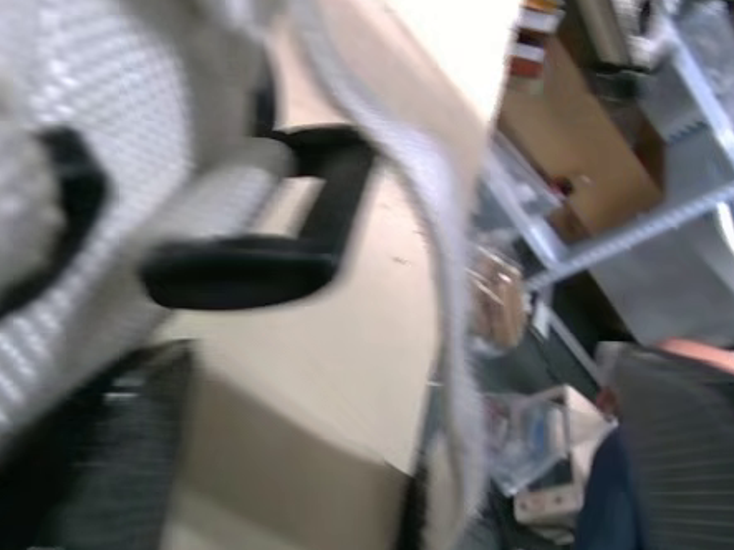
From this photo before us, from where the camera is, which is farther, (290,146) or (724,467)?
(290,146)

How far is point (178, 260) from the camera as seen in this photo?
0.074 m

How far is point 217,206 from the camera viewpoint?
0.084m

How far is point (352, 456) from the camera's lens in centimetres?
13.1

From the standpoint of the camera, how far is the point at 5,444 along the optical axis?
68 mm

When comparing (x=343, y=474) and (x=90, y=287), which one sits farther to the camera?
(x=343, y=474)

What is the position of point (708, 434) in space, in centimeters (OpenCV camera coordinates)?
(3.9, 1.9, 7.6)

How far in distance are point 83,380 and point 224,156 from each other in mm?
39

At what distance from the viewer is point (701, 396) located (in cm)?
8.0

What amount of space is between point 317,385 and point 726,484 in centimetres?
7.7

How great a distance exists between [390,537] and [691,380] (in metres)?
0.070

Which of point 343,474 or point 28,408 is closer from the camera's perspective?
point 28,408

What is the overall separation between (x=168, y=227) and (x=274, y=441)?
0.053 metres

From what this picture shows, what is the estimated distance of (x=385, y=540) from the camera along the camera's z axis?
12.8 cm

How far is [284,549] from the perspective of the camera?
0.108m

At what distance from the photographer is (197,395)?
106 millimetres

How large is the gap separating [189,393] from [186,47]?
4.9 centimetres

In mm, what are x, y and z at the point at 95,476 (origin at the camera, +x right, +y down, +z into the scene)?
(-28, 21, 64)

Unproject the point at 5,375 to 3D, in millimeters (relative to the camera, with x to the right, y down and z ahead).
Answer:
(-38, 10, 66)

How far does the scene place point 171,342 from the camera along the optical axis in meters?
0.097
